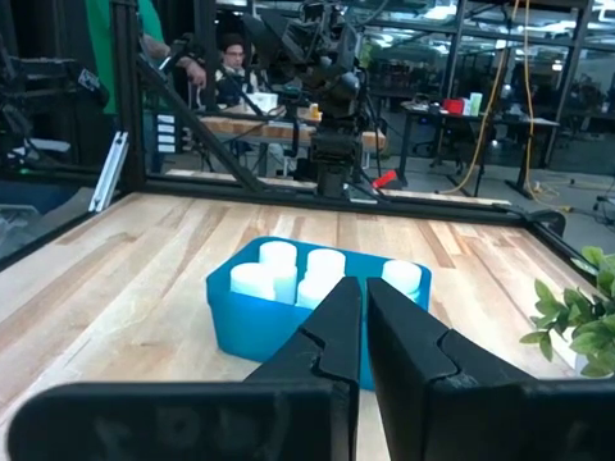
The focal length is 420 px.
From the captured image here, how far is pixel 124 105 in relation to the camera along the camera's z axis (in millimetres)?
718

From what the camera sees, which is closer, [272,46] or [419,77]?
[272,46]

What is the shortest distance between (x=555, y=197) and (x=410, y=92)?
166.6 cm

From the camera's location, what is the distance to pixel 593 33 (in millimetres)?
3731

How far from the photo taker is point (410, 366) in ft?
0.22

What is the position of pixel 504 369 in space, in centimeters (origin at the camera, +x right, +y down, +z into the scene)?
(2.9, 2.1, 6.0)

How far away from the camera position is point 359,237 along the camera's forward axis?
2.132 ft

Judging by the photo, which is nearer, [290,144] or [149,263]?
[149,263]

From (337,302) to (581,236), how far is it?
3.43 meters

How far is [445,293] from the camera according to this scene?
494 millimetres

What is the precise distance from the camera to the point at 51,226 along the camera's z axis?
24.45 inches

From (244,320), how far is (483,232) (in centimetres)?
52.1

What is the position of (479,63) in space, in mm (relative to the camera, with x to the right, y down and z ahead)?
(1677, -1625, 3923)

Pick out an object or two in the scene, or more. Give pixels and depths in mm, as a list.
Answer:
- basket (260, 325): 341 mm

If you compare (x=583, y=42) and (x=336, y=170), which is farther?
(x=583, y=42)

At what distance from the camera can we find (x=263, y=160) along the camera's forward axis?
1.69m

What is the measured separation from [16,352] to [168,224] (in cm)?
31.4

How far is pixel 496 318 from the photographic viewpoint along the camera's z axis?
0.45 metres
